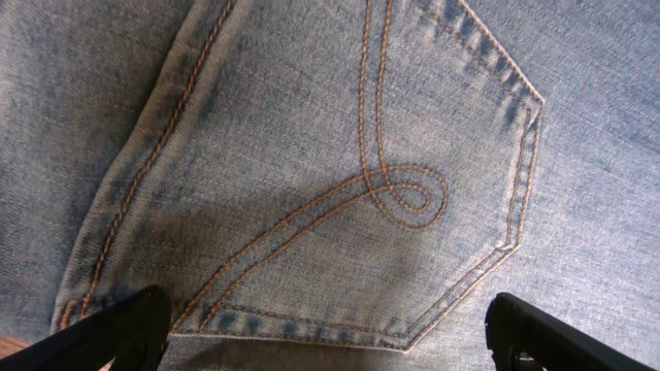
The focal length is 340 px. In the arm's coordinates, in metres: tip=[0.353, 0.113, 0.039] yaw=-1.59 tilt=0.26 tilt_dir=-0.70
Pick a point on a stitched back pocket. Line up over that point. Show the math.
Stitched back pocket: pixel (340, 196)
Where the gripper would land: (317, 267)
Error right in the image ~ 0.009 m
Error up in the image ~ 0.024 m
Image right, in the arm's axes = (cos(yaw), sin(yaw)) = (cos(-1.59), sin(-1.59)) = (-0.019, -1.000)
Image up, in the arm's axes = (-sin(yaw), cos(yaw)) = (1.000, -0.019)
Move = error right * image right + error up * image up = 0.009 * (-0.019, -1.000) + 0.024 * (1.000, -0.019) = (0.024, -0.009) m
Target = tip + move = (0.353, 0.113) + (0.024, -0.009) = (0.377, 0.104) m
Distance to move = sqrt(0.024**2 + (-0.009)**2) = 0.026 m
Already lined up (within 0.02 m)? 0.026 >= 0.02, so no
